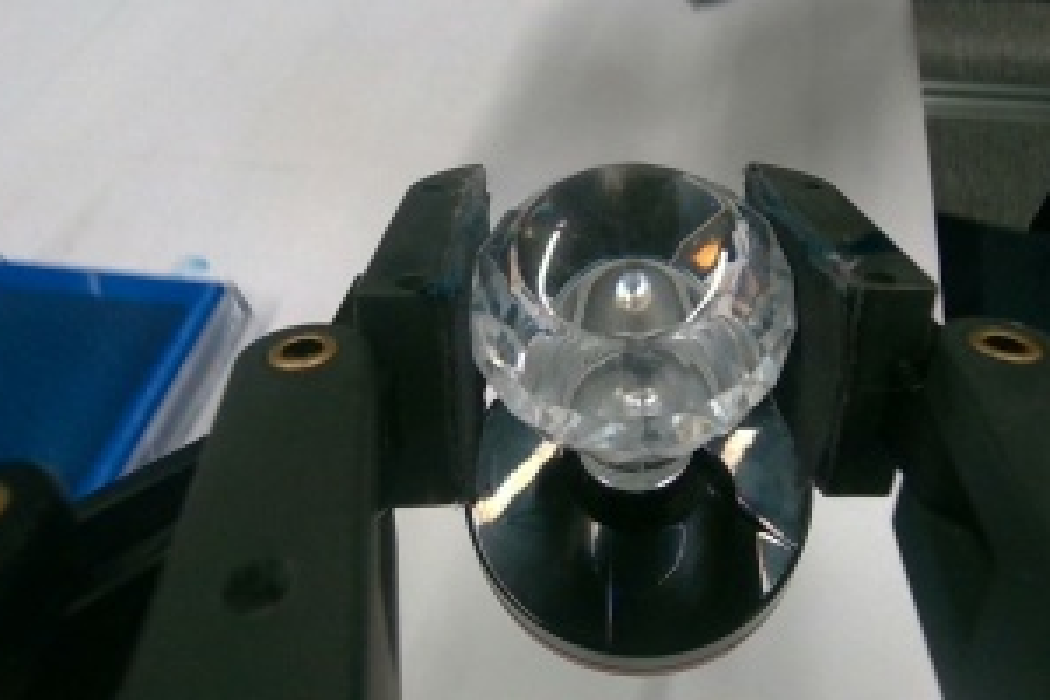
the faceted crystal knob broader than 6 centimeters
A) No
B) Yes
A
